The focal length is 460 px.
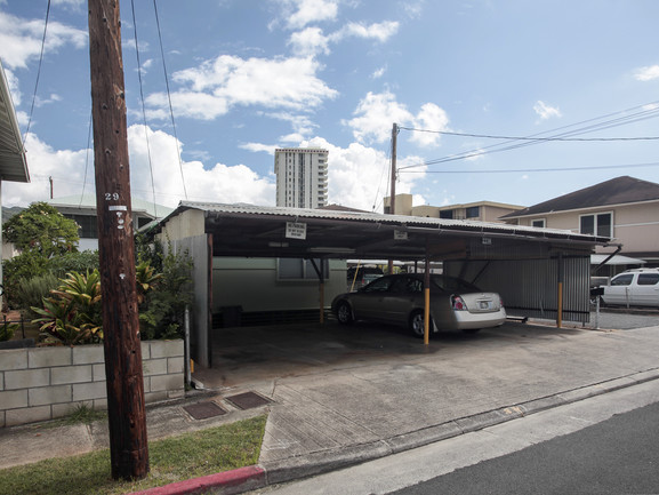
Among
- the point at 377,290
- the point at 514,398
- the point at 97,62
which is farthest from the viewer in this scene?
the point at 377,290

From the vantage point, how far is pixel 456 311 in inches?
382

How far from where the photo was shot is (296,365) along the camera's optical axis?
25.0 feet

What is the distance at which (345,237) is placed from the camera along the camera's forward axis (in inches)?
410

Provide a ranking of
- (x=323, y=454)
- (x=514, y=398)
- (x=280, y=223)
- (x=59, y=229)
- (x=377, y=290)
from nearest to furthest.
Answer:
(x=323, y=454) < (x=514, y=398) < (x=280, y=223) < (x=377, y=290) < (x=59, y=229)

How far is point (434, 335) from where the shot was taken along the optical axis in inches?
427

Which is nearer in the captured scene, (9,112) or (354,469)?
(354,469)

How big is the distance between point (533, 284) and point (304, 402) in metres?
9.63

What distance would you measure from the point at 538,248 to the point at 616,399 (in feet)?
19.6

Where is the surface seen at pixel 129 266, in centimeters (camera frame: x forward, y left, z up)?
(352, 152, -15)

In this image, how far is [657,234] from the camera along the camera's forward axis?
23976 millimetres

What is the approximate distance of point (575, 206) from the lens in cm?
2783

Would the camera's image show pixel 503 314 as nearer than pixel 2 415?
No

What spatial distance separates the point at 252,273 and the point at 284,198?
26.8 metres

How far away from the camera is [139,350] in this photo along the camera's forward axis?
3566mm

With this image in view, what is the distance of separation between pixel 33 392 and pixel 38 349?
45 centimetres

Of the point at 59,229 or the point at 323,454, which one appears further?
the point at 59,229

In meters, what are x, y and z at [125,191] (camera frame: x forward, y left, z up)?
(3.54, 1.57, 0.43)

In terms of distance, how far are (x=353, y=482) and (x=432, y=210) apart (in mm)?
47002

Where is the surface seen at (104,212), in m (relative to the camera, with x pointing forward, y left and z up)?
(3.45, 1.68, 0.26)

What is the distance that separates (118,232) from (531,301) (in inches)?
479

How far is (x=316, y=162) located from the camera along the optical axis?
41710 mm

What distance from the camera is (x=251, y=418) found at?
4.96 metres
